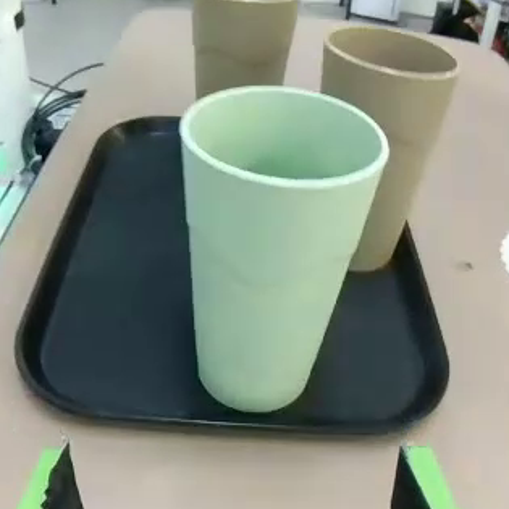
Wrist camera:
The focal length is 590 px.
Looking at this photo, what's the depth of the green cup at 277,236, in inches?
8.8 inches
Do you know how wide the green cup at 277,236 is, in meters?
0.073 meters
